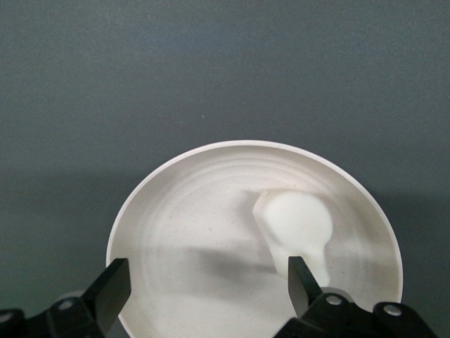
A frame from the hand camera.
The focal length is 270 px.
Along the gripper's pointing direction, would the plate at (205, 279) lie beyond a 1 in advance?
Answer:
Yes.
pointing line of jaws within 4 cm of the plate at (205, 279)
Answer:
Yes.
